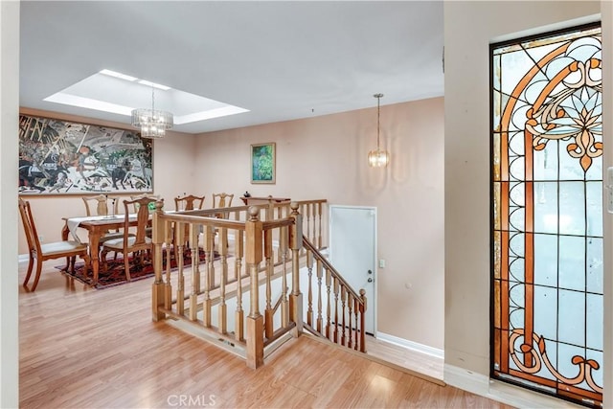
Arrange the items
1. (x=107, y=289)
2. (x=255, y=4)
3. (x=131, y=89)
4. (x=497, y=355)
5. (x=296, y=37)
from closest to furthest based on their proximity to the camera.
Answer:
1. (x=497, y=355)
2. (x=255, y=4)
3. (x=296, y=37)
4. (x=107, y=289)
5. (x=131, y=89)

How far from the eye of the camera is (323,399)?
1.67m

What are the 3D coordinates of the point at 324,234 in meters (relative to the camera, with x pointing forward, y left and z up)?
(5.37, -0.32, -0.54)

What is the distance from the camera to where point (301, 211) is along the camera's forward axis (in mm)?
5039

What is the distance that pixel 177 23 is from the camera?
2355 mm

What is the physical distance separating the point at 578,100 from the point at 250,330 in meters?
2.24

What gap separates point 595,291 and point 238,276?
2.02 metres

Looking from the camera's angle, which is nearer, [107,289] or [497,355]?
[497,355]

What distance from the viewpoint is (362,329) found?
361 centimetres

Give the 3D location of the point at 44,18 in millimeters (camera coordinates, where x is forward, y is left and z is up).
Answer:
(2277, 2021, 1434)

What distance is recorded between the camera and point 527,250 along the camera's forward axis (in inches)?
61.5

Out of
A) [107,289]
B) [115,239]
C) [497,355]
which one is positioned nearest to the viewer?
[497,355]

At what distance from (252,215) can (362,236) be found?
11.2ft

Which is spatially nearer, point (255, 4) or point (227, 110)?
point (255, 4)

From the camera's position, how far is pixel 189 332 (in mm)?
2377

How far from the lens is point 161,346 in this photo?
7.21ft

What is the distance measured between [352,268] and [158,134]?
149 inches

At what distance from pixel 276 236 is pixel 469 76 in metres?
4.60

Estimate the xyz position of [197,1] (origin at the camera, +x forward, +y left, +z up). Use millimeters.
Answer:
(2070, 763, 1424)

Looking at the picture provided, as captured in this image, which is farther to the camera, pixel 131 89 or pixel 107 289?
pixel 131 89

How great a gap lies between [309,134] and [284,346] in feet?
13.4

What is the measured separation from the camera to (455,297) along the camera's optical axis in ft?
5.52

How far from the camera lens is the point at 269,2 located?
2078 mm
